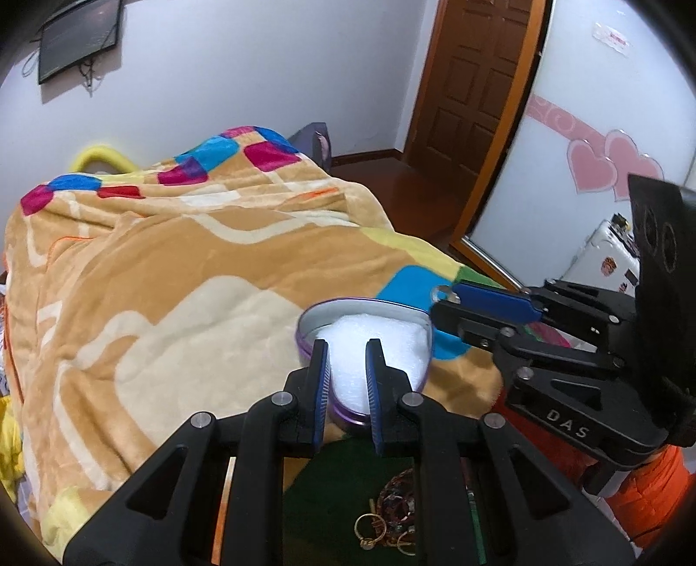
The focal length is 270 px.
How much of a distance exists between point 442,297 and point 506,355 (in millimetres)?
70

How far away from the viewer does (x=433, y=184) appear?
5.982ft

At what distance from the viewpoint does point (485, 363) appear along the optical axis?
0.198 metres

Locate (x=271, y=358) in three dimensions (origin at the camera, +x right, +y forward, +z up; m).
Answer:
(-0.059, 0.194, -0.060)

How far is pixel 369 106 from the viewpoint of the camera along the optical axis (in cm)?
155.9

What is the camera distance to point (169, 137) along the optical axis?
90.5 centimetres

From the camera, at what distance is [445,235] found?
4.518 ft

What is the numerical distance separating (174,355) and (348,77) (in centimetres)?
171.3

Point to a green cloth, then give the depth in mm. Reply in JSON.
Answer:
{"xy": [331, 487], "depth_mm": 129}

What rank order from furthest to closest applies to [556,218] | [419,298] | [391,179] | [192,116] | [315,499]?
[391,179], [192,116], [556,218], [419,298], [315,499]

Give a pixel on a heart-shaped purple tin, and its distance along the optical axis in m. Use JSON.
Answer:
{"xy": [303, 343], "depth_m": 0.177}

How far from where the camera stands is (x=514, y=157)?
846 millimetres

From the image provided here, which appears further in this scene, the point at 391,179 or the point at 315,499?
the point at 391,179

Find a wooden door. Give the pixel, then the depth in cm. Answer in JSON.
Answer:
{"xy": [478, 82], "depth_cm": 120.9}

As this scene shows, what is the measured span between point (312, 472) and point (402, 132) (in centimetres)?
224.1

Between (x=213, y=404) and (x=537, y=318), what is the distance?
21.7 cm

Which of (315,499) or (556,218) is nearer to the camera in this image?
(315,499)

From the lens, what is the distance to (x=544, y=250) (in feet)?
2.937

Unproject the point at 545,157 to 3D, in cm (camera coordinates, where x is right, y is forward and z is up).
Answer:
(75.7, 73.6, 47.2)

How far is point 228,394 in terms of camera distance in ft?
0.544
